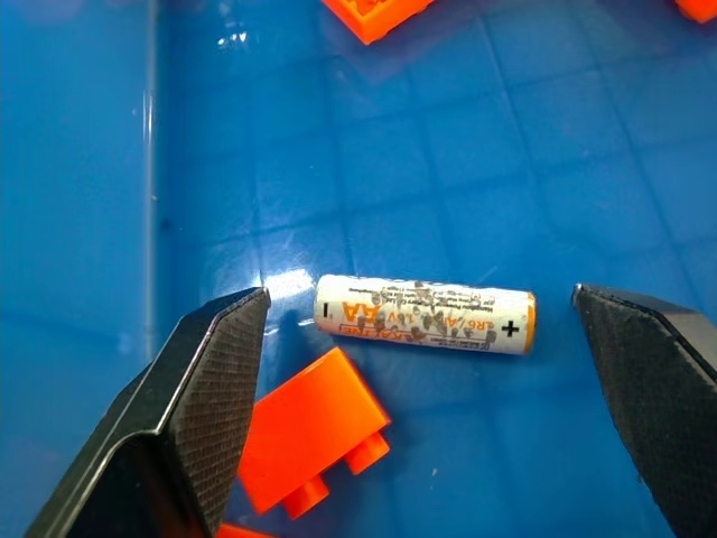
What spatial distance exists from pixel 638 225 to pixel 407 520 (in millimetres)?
94

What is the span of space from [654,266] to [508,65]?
0.072 metres

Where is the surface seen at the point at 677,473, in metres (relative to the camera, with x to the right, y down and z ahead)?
(0.051, 0.032, 0.069)

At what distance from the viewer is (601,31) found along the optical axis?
0.133 metres

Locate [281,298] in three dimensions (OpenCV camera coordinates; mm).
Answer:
(-19, 8, 120)

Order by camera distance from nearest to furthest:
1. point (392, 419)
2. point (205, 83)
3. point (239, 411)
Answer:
point (239, 411), point (392, 419), point (205, 83)

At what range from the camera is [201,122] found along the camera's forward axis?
139 mm

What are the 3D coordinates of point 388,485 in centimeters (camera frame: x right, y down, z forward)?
(0.8, 5.1, 10.2)

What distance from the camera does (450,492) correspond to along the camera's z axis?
0.100m

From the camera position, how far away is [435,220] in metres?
0.122

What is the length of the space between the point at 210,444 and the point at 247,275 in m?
0.060

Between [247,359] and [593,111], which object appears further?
[593,111]

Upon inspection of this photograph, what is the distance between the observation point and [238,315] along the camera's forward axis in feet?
0.274

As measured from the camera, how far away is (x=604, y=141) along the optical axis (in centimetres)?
12.3

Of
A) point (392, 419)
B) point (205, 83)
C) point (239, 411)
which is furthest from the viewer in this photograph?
point (205, 83)

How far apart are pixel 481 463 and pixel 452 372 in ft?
0.070

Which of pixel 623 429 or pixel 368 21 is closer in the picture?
pixel 623 429

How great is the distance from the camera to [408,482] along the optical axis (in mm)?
102

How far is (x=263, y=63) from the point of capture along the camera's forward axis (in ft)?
0.473

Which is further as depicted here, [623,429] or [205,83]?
[205,83]

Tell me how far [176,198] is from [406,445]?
0.307 ft

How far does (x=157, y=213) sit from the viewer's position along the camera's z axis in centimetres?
12.8

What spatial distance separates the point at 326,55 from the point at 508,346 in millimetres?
106
